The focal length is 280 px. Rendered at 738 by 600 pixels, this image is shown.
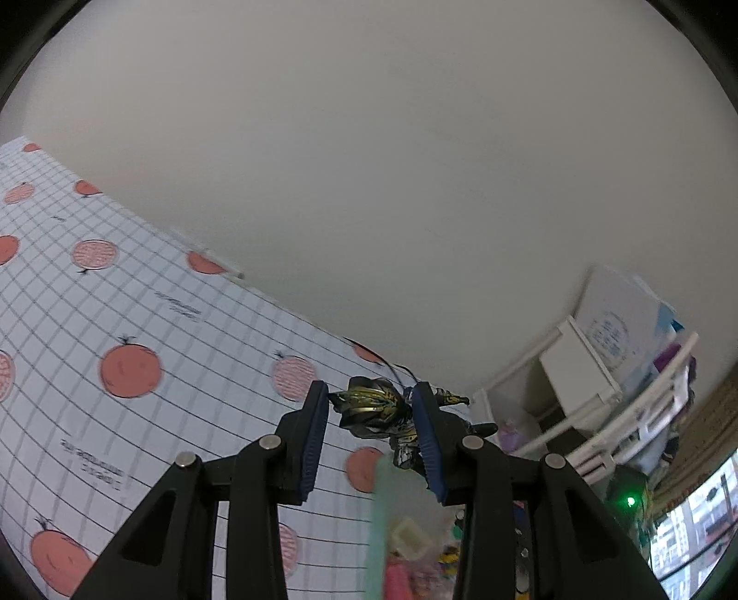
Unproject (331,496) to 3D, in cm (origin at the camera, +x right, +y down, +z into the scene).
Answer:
(-3.8, 19.2, 26.0)

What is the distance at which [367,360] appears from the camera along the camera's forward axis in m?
0.454

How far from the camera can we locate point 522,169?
0.348 metres

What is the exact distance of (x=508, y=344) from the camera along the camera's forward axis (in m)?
0.563

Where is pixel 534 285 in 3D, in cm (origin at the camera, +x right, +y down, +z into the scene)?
(31.9, -6.1, 47.4)

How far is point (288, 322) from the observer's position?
0.397 m

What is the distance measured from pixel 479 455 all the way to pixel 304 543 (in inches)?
9.48

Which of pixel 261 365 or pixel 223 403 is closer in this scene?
pixel 223 403

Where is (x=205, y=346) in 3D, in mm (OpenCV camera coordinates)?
(-184, 33, 283)

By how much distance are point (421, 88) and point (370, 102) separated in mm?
74

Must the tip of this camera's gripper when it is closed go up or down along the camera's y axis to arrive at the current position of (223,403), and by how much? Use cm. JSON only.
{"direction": "down", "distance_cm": 5.3}

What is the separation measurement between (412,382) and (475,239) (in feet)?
0.881

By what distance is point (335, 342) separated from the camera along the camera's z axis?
434mm

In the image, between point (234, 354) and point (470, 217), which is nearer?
point (234, 354)

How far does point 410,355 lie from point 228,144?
1.689ft

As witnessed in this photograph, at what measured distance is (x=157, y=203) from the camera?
0.363 m

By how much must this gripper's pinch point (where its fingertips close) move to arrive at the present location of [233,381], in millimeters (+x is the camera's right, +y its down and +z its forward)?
(-147, 34, 151)

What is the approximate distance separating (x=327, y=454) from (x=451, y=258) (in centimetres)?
35.1

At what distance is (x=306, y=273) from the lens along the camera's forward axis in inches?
18.48

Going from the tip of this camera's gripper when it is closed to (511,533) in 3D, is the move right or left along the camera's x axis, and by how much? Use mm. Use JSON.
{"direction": "right", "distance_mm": 30}

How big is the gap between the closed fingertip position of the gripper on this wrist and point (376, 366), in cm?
33.1

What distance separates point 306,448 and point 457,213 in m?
0.413

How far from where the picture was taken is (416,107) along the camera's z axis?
306 mm

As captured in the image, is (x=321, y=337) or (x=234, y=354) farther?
(x=321, y=337)

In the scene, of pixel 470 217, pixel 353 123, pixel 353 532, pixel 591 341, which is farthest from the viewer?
pixel 591 341

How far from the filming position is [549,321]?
0.522 meters

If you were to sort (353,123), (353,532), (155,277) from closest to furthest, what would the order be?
(353,532) → (155,277) → (353,123)
